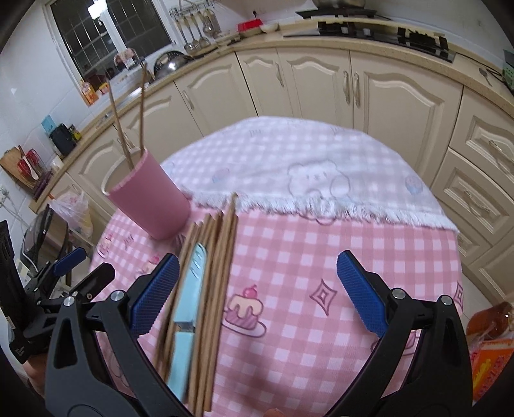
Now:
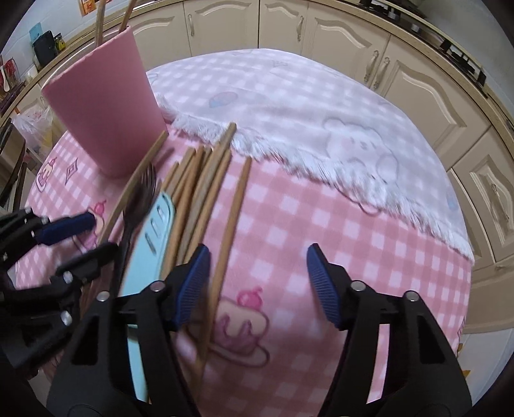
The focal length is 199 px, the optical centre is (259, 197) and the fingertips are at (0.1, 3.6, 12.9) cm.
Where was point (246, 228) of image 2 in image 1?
[244, 252]
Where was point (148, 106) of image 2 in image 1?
[174, 194]
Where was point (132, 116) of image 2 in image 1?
[166, 203]
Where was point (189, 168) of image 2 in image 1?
[209, 226]
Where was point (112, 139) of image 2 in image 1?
[157, 218]
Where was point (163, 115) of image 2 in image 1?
[184, 196]
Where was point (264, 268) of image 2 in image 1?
[256, 272]
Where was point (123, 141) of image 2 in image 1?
[163, 217]
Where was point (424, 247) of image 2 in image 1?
[383, 234]
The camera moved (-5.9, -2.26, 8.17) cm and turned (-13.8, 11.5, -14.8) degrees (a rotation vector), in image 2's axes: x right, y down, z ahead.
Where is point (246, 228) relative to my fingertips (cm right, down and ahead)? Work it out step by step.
Same point in image 1: (244, 252)
Lens distortion: small
Corrected for the turn = (244, 252) rotated by (13.8, -11.5, 14.8) degrees = (196, 193)
Parallax in x = 196 - 246 = -50 px
Pixels from centre = 196 - 259 = -63 px
Depth = (focal length * move right - pixels from centre * move ahead) / parallax = (199 * (-5.9) - (-63) * 8.17) / (-50) = (-1174.1 - (-514.71)) / (-50) = -659.39 / (-50) = 13.2 cm
Right of the camera = (x - centre x) * depth / focal length = (246 - 259) * 13.2 / 199 = -0.9 cm
Down from the camera = (y - centre y) * depth / focal length = (228 - 197) * 13.2 / 199 = 2.1 cm
From the fingertips = (right, down, depth) - fingertips = (-0.9, 2.1, 13.2) - (0.1, 3.6, 12.9) = (-1.0, -1.5, 0.3) cm
Between the fingers? maybe
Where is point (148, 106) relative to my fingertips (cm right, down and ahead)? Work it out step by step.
Same point in image 1: (174, 194)
Lens distortion: too large to triangulate
Depth by eye ≈ 12.7 cm
Right of the camera ≈ -8.7 cm
Down from the camera ≈ -7.2 cm
From the fingertips = (right, down, depth) - fingertips = (-8.7, -7.2, 12.7) - (0.1, 3.6, 12.9) = (-8.8, -10.8, -0.2) cm
Between the fingers? no
